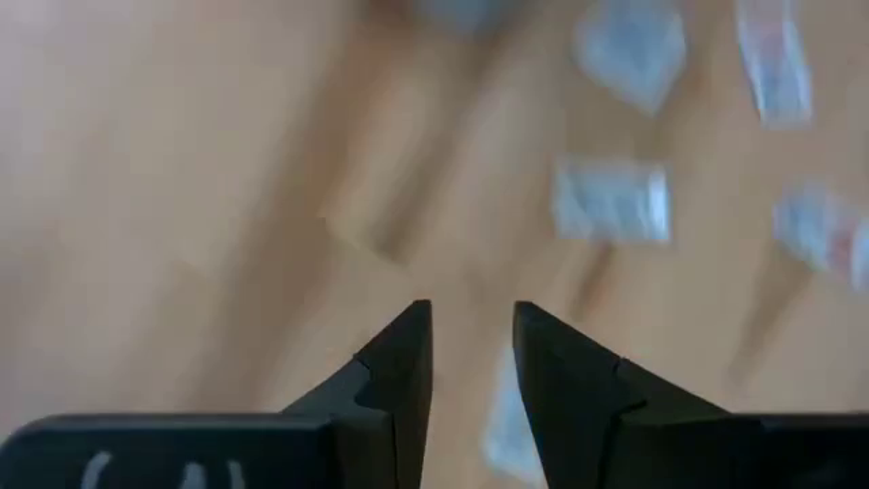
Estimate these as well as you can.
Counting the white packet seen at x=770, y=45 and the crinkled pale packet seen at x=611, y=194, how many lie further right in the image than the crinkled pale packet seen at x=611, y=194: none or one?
one
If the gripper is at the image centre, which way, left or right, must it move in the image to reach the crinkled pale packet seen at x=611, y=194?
right
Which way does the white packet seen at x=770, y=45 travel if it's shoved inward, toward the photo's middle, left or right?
left
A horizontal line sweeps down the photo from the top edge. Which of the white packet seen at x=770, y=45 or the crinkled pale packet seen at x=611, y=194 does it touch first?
the white packet
